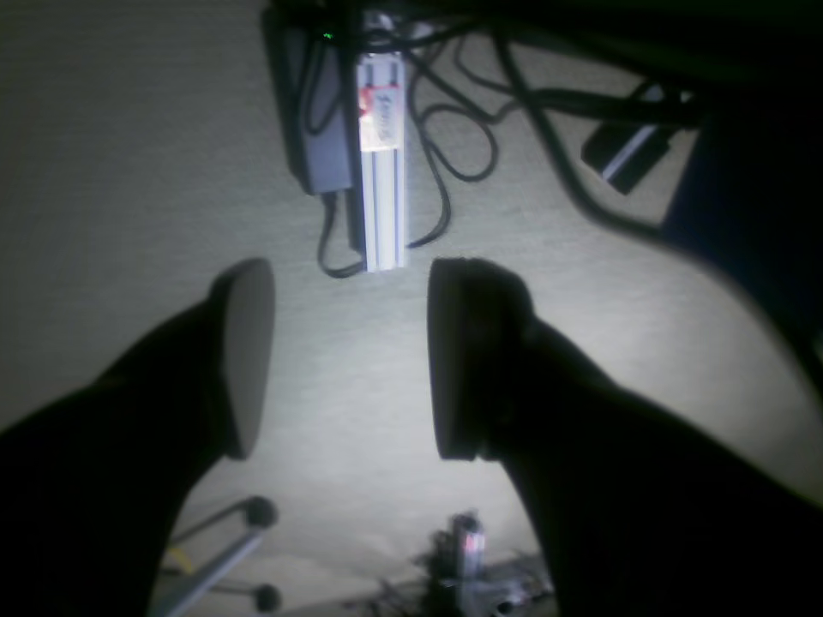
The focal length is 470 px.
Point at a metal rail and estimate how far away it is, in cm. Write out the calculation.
Location: (379, 171)
Edge pixels: (380, 54), (381, 270)
Size in pixels = sqrt((381 - 380)**2 + (270 - 54)**2) = 216 px
Actual size ~ 28.6 cm
Distance from the camera = focal length * actual size / size in pixels = 470 * 28.6 / 216 = 62.2 cm
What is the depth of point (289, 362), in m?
0.834
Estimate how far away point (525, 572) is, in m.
1.414
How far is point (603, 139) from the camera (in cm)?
71.7
